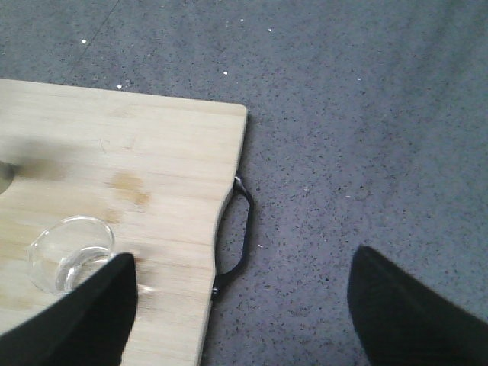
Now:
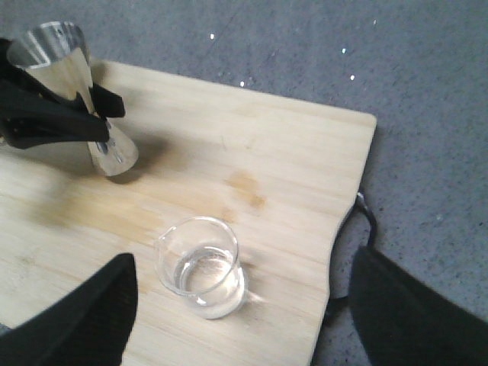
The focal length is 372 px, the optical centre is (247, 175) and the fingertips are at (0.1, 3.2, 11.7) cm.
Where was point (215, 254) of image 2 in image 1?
[101, 255]
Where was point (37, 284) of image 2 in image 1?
out of view
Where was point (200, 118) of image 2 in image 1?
[75, 125]
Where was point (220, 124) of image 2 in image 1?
[97, 128]
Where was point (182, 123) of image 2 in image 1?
[56, 131]
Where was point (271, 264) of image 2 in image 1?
[159, 254]
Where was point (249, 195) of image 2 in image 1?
[133, 194]
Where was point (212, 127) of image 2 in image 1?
[89, 132]
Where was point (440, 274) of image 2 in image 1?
[310, 237]
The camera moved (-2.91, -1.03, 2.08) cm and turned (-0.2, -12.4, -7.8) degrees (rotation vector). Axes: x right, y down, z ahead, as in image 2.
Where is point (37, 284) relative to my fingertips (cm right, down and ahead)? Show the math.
Match in image 1: out of view, so can't triangulate
Depth by eye ~ 27.8 cm
Right of the camera ~ -15.4 cm
Down from the camera ~ 8.1 cm
From the fingertips = (right, down, depth) - fingertips = (-15.4, 8.1, 27.8) - (0.1, 3.2, 11.7) = (-15.5, 4.9, 16.1) cm
Between the fingers? no
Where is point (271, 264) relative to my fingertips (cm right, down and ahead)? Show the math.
Match in image 1: (159, 254)
Lens distortion: small
With the camera's turn undone = (159, 254) rotated by (0.2, 12.4, 7.8) degrees = (231, 243)
Disparity in x = 231 - 271 = -40 px
Pixels from centre = 231 - 247 = -16 px
Depth = (focal length * move right - pixels from centre * move ahead) / disparity = (372 * (-2.91) - (-16) * 2.08) / (-40) = (-1082.52 - (-33.28)) / (-40) = -1049.24 / (-40) = 26.2 cm
Right of the camera = (x - centre x) * depth / focal length = (271 - 247) * 26.2 / 372 = 1.7 cm
Down from the camera = (y - centre y) * depth / focal length = (264 - 175) * 26.2 / 372 = 6.3 cm
From the fingertips = (right, down, depth) - fingertips = (1.7, 6.3, 26.2) - (0.1, 3.2, 11.7) = (1.6, 3.1, 14.5) cm
Between the fingers? no
